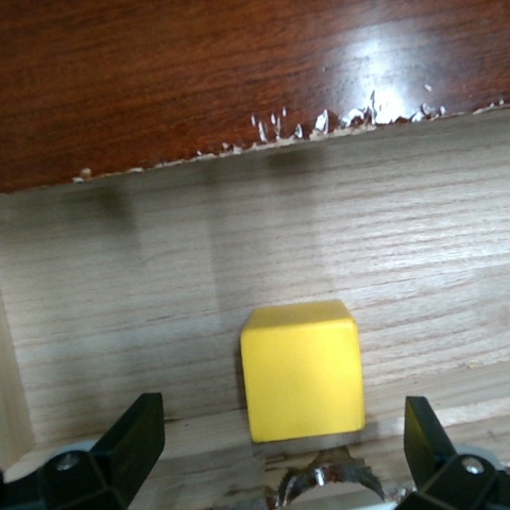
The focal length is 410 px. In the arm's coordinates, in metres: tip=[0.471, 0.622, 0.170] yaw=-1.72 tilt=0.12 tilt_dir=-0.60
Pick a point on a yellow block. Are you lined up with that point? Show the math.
Yellow block: at (302, 361)
Spot straight below the gripper: (288, 394)
Error right in the picture ≈ 0.006 m
Error up in the picture ≈ 0.014 m
Picture right, in the arm's axes = (cos(yaw), sin(yaw)) = (cos(-1.72), sin(-1.72)) = (-0.149, -0.989)
Picture up, in the arm's axes = (-sin(yaw), cos(yaw)) = (0.989, -0.149)
Move = error right × picture right + error up × picture up = 0.006 × (-0.149, -0.989) + 0.014 × (0.989, -0.149) = (0.013, -0.008) m
New position = tip + move = (0.471, 0.622) + (0.013, -0.008) = (0.484, 0.614) m
Distance to move = √(0.013² + (-0.008)²) = 0.015 m
Lined up (within 0.02 m)? 0.015 < 0.02, so yes
